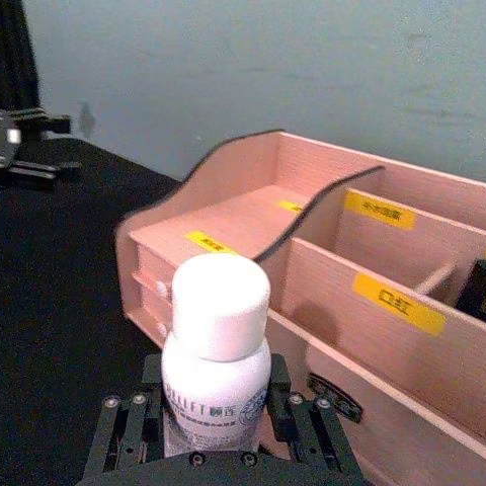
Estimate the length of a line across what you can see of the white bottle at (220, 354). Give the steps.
True span ~ 3.8 cm
Opposite edges: (162, 354), (269, 354)
Span in the image = 269 - 162 = 107 px
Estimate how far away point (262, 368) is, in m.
0.139
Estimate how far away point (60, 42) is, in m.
0.790
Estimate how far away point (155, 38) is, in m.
0.586
